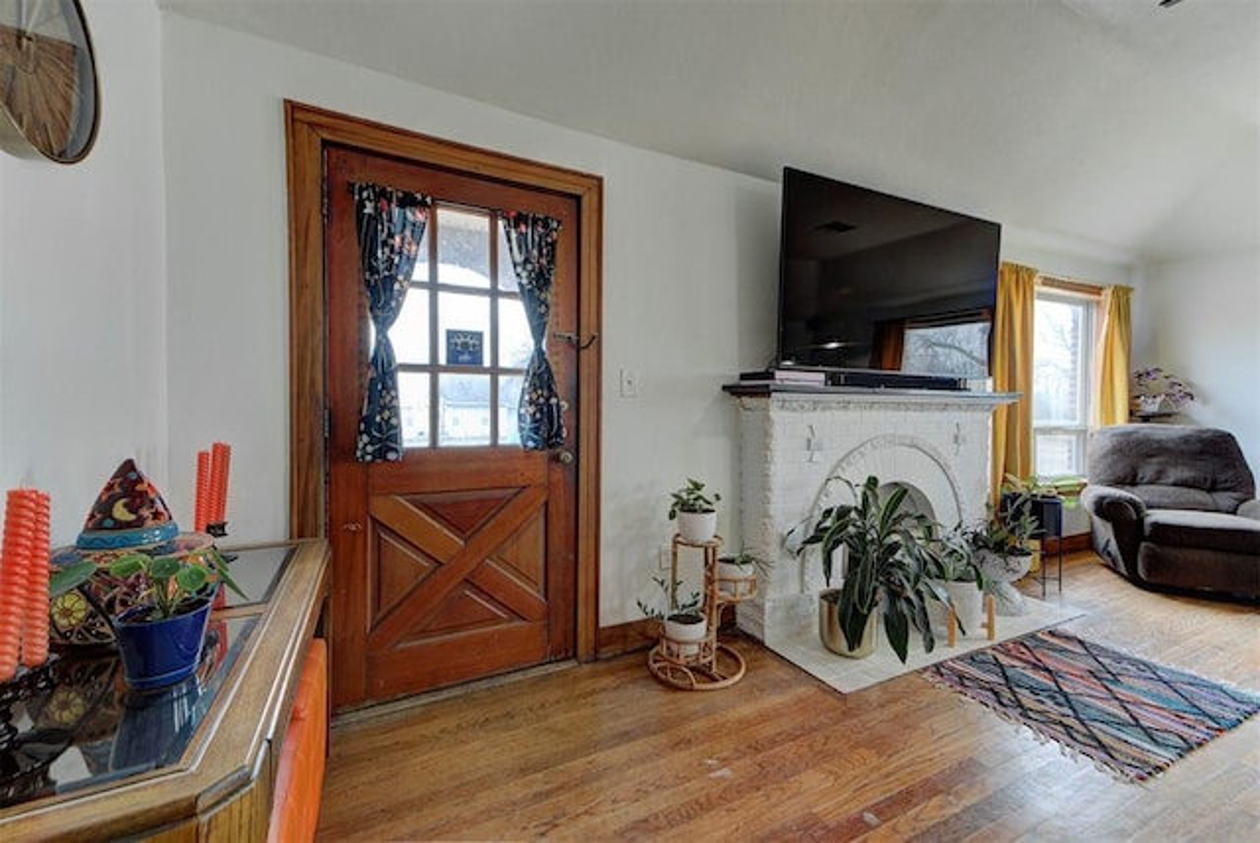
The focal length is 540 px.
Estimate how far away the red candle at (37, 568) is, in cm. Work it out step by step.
Opposite edges: (37, 490), (35, 667)
Physical size ≈ 23.3 cm
Size in pixels = √((37 − 35)² + (667 − 490)²) = 177 px
Depth = focal length × physical size / size in pixels = 540 × 23.3 / 177 = 71.1 cm
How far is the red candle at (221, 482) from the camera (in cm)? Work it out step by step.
Opposite edges: (222, 442), (218, 523)
Physical size ≈ 20.5 cm
Size in pixels = √((222 − 218)² + (523 − 442)²) = 81 px
Depth = focal length × physical size / size in pixels = 540 × 20.5 / 81 = 136.7 cm
